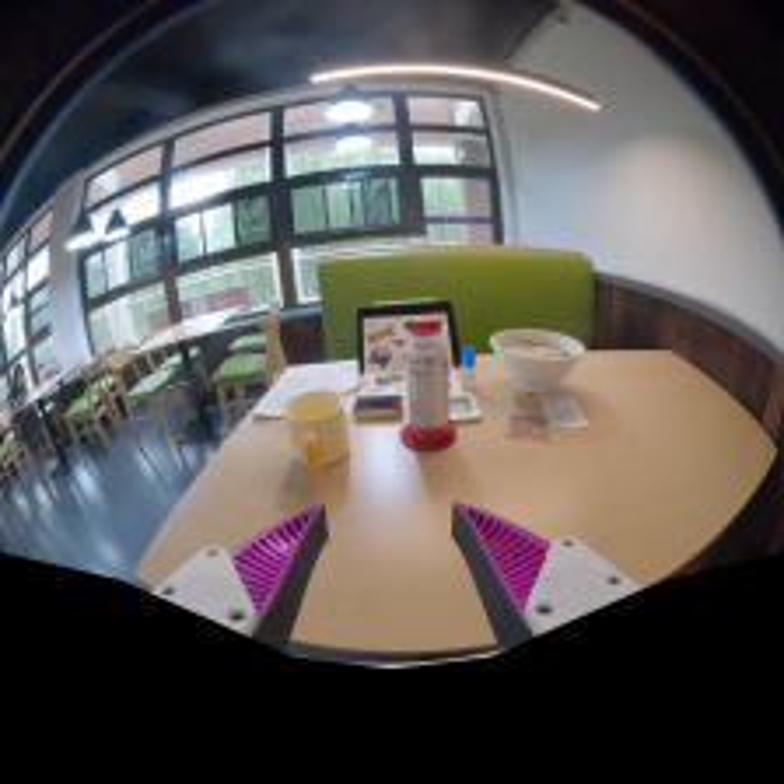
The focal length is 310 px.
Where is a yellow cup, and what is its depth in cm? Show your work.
Pixel: (320, 428)
Opposite edges: (292, 436), (343, 423)
Apparent span = sqrt((343 - 292)^2 + (436 - 423)^2) = 53 px
Real span ≈ 7.2 cm
Depth = focal length * real span / apparent span = 310 * 7.2 / 53 = 42.1 cm
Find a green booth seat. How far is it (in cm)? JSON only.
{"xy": [456, 288], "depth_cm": 120.7}
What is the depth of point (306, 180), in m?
2.356
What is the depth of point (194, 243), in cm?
236.0
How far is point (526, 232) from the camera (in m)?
2.094
